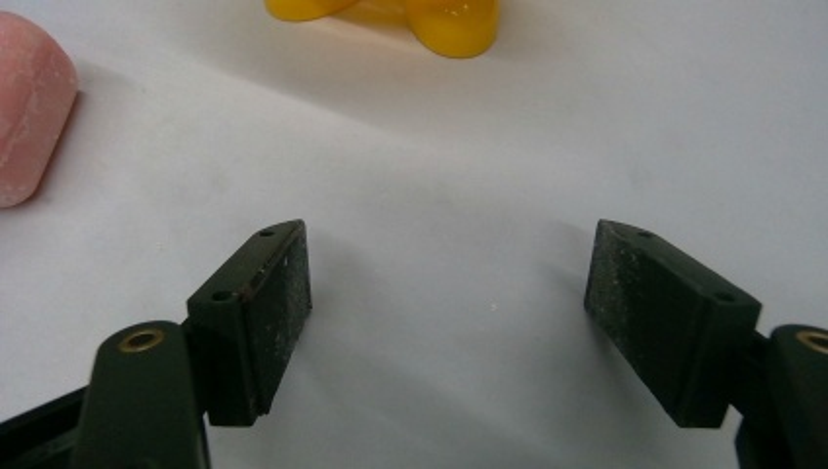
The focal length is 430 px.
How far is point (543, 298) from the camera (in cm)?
10.5
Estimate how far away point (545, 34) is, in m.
0.151
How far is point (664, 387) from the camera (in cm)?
7.1
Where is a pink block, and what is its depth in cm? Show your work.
Position in the image: (30, 118)
Edge pixels: (39, 28), (39, 186)
Apparent span = 186 - 28 = 158 px
True span ≈ 4.4 cm
Depth = focal length * true span / apparent span = 430 * 4.4 / 158 = 12.0 cm
